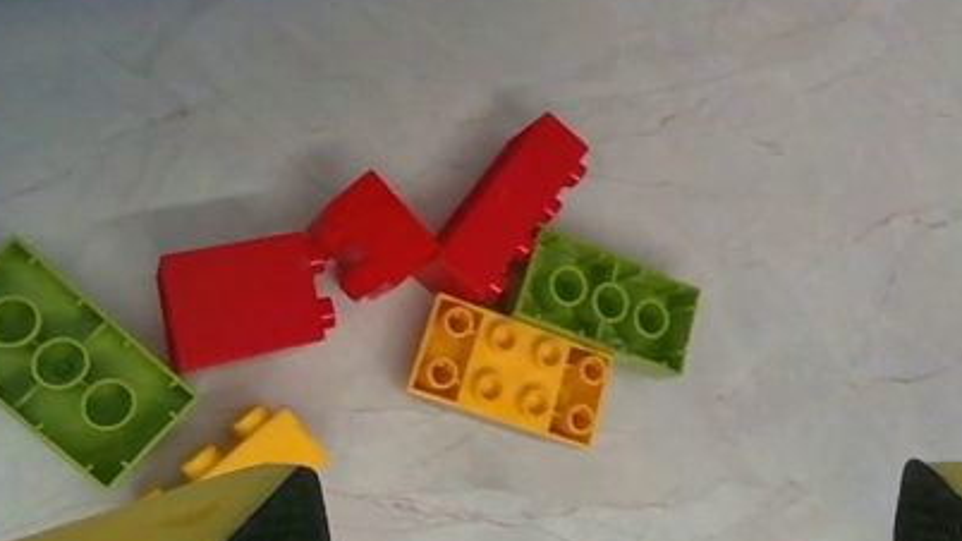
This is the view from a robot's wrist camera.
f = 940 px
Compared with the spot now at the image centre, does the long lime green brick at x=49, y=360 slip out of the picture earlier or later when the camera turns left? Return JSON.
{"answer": "later"}
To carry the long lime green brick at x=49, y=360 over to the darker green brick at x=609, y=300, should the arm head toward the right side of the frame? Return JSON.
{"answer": "yes"}
